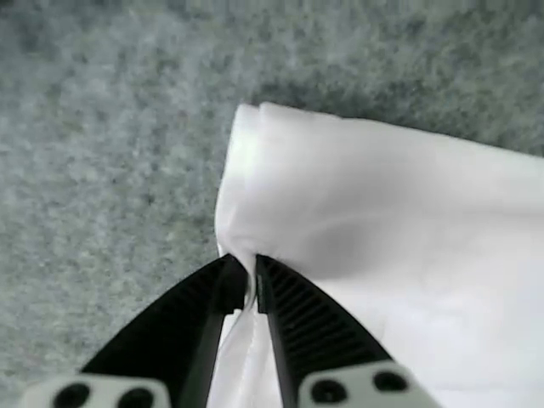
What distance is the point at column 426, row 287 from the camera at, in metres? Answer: Approximately 0.122 metres.
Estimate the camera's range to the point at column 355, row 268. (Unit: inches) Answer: 4.7 inches or so.
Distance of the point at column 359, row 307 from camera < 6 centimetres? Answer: No.
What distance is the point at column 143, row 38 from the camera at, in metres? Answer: Close to 0.078 metres.
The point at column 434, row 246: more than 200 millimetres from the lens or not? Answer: No.
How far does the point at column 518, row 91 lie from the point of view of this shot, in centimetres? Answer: About 8.5 centimetres from the camera.
